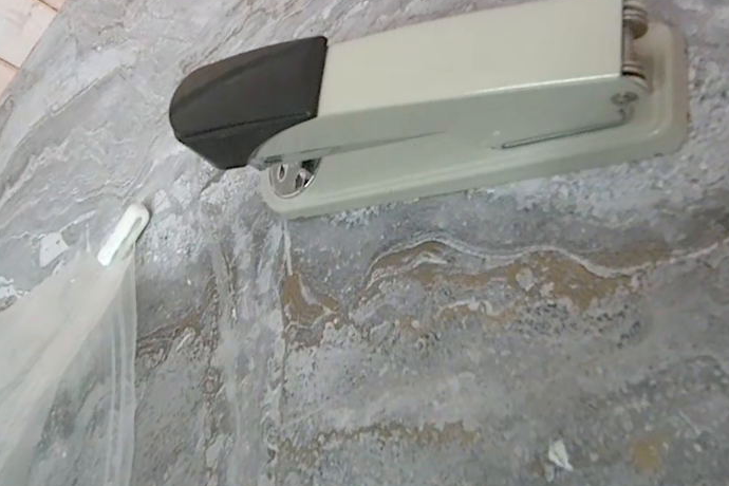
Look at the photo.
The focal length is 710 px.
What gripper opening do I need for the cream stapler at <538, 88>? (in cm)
5.1cm
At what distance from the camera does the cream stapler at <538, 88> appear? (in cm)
17.5cm
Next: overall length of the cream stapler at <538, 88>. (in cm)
14.7cm
